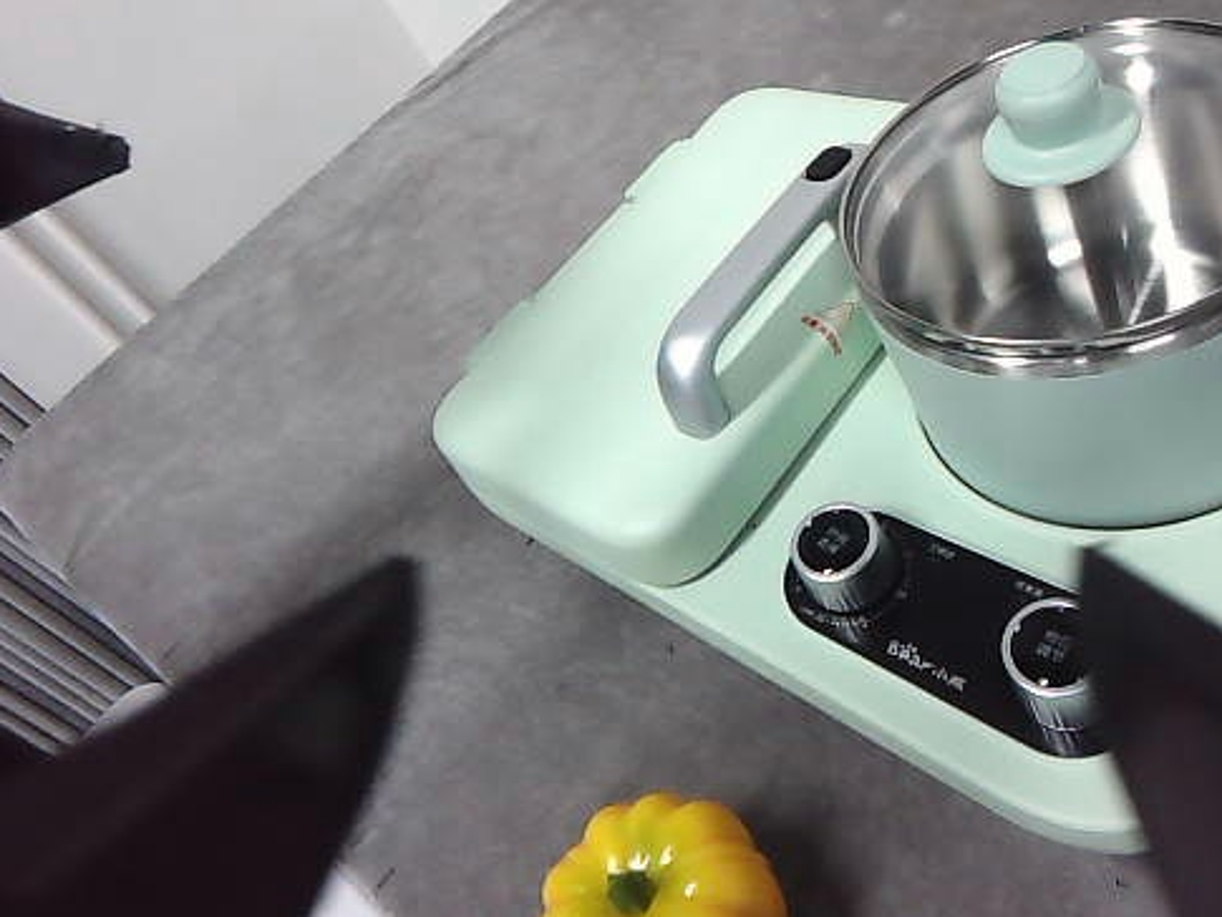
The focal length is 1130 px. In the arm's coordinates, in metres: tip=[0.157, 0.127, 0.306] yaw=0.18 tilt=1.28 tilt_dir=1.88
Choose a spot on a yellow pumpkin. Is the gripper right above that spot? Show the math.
Yellow pumpkin: at (661, 860)
Spot straight below the gripper: below the image
Offset right in the image ≈ -0.131 m
Offset up in the image ≈ 0.097 m
Image right, in the arm's axes = (cos(yaw), sin(yaw)) = (cos(0.18), sin(0.18)) = (0.984, 0.179)
Image up, in the arm's axes = (-sin(yaw), cos(yaw)) = (-0.179, 0.984)
Move = offset right × image right + offset up × image up = -0.131 × (0.984, 0.179) + 0.097 × (-0.179, 0.984) = (-0.146, 0.072) m
New position = tip + move = (0.157, 0.127) + (-0.146, 0.072) = (0.011, 0.199) m
Distance to move = √((-0.146)² + 0.072²) = 0.163 m
Lined up (within 0.02 m)? 0.163 ≥ 0.02, so no
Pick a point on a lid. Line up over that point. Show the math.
Lid: at (1104, 192)
Spot straight below the gripper: below the image
Offset right in the image ≈ 0.067 m
Offset up in the image ≈ 0.227 m
Image right, in the arm's axes = (cos(yaw), sin(yaw)) = (cos(0.18), sin(0.18)) = (0.984, 0.179)
Image up, in the arm's axes = (-sin(yaw), cos(yaw)) = (-0.179, 0.984)
Move = offset right × image right + offset up × image up = 0.067 × (0.984, 0.179) + 0.227 × (-0.179, 0.984) = (0.025, 0.235) m
New position = tip + move = (0.157, 0.127) + (0.025, 0.235) = (0.182, 0.362) m
Distance to move = √(0.025² + 0.235²) = 0.236 m
Lined up already (within 0.02 m)? 0.236 ≥ 0.02, so no
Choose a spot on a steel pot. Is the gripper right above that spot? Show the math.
Steel pot: at (1031, 175)
Spot straight below the gripper: below the image
Offset right in the image ≈ 0.047 m
Offset up in the image ≈ 0.234 m
Image right, in the arm's axes = (cos(yaw), sin(yaw)) = (cos(0.18), sin(0.18)) = (0.984, 0.179)
Image up, in the arm's axes = (-sin(yaw), cos(yaw)) = (-0.179, 0.984)
Move = offset right × image right + offset up × image up = 0.047 × (0.984, 0.179) + 0.234 × (-0.179, 0.984) = (0.004, 0.239) m
New position = tip + move = (0.157, 0.127) + (0.004, 0.239) = (0.161, 0.366) m
Distance to move = √(0.004² + 0.239²) = 0.239 m
Lined up (within 0.02 m)? 0.239 ≥ 0.02, so no
